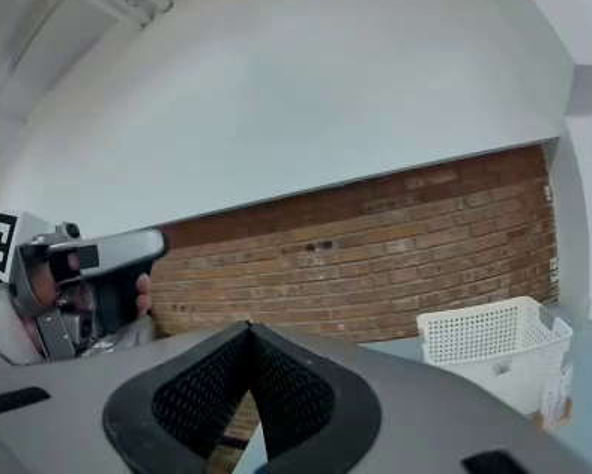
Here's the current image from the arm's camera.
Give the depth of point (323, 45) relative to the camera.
Estimated at 30.1in.
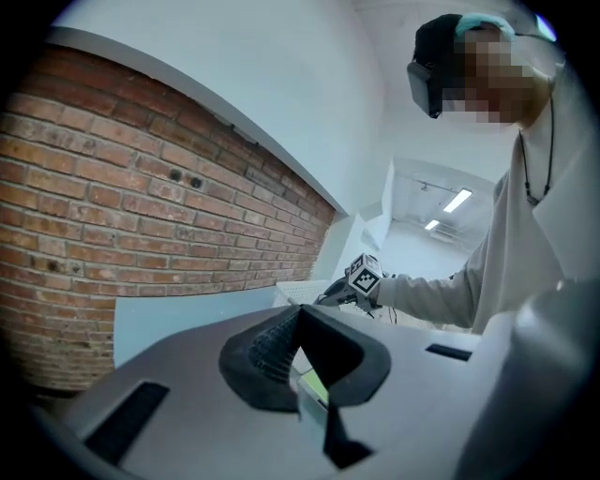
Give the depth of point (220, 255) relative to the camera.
Estimated at 21.8in.
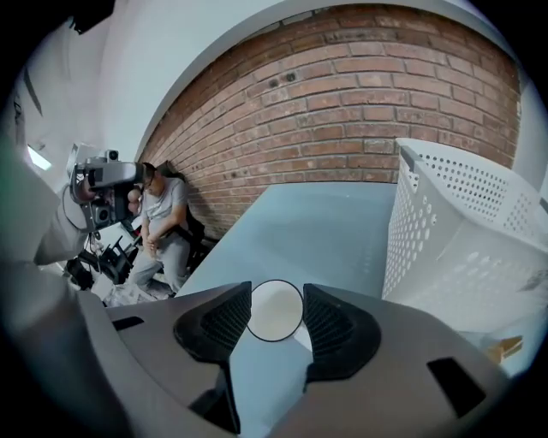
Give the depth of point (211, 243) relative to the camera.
Estimated at 65.3in.
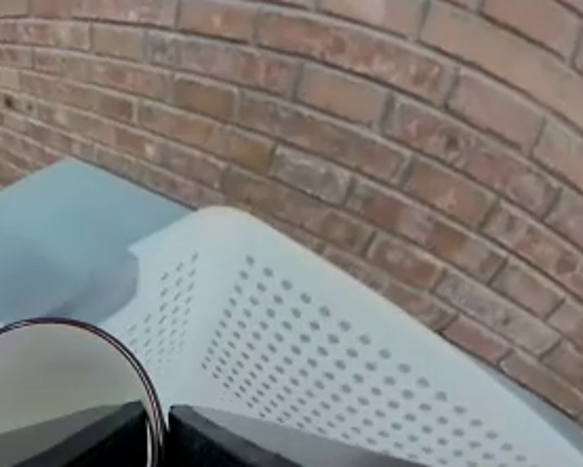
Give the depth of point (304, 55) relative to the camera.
Estimated at 15.9in.
